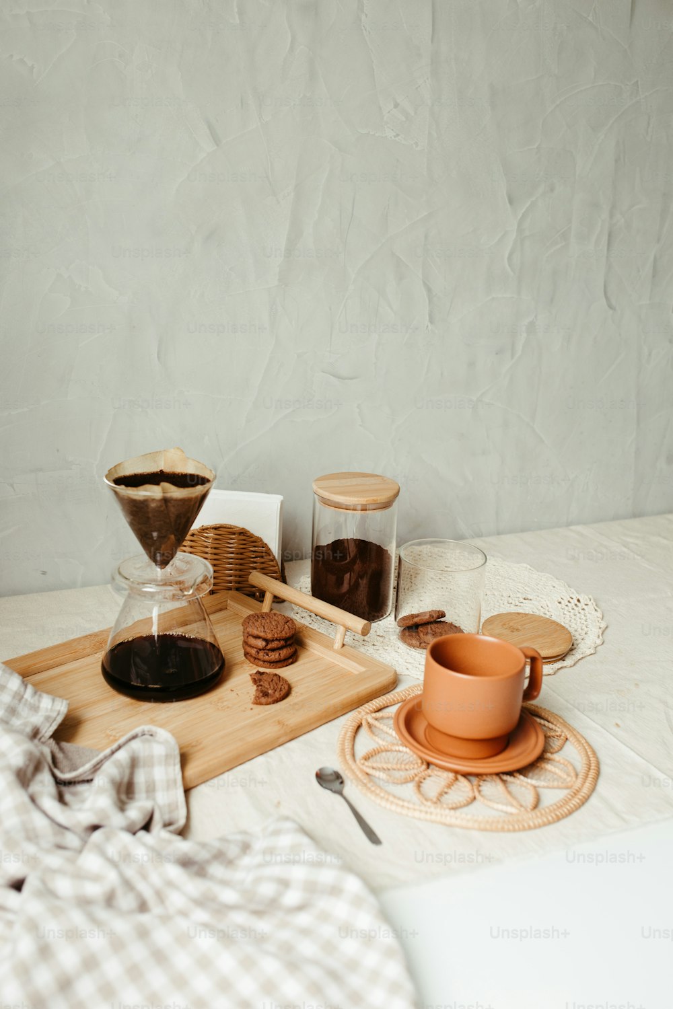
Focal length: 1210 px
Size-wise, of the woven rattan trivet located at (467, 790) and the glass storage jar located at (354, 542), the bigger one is the woven rattan trivet.
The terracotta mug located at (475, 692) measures 10.0 cm across.
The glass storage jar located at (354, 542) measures 10.0 cm across.
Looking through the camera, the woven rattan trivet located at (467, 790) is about 113.6 cm away.
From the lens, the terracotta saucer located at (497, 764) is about 114.0 cm away.
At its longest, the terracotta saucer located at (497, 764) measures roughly 14.1 cm.
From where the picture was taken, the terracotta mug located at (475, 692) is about 111.6 cm away.
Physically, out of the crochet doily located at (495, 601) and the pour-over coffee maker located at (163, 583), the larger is the crochet doily.
